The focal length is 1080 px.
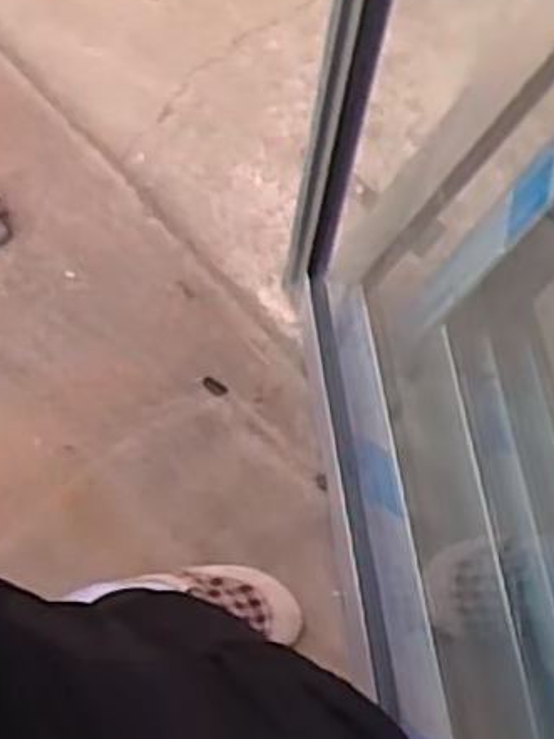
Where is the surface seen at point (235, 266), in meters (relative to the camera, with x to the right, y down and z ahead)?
(-0.041, -0.101, 1.122)

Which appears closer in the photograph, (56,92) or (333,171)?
(333,171)

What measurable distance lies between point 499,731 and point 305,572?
0.221 metres

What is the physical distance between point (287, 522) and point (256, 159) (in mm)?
405

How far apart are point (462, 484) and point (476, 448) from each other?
0.035m

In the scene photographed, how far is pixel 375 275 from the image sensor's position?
1.073 meters

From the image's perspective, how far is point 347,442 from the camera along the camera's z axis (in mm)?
994

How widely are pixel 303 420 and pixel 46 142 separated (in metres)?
0.418

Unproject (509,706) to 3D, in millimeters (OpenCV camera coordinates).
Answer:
(199, 288, 889)

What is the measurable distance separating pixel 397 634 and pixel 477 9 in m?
0.743

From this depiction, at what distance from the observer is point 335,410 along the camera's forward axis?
1.012 metres

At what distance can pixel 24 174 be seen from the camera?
46.20 inches

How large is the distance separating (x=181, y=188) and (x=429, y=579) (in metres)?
0.489

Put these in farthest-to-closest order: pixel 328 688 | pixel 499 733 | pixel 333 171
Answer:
pixel 333 171, pixel 499 733, pixel 328 688

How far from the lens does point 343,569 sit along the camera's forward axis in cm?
96.3

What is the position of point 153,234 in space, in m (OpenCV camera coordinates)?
(-0.125, -0.135, 1.143)

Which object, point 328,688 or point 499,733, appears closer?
point 328,688

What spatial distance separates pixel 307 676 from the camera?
51.0 centimetres

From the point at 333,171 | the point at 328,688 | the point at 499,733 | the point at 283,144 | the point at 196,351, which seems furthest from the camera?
the point at 283,144

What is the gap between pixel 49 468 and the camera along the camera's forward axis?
1.026 m

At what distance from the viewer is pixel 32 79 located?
123.5 cm

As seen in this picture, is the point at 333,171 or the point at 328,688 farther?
the point at 333,171

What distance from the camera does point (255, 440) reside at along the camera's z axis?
102.7cm
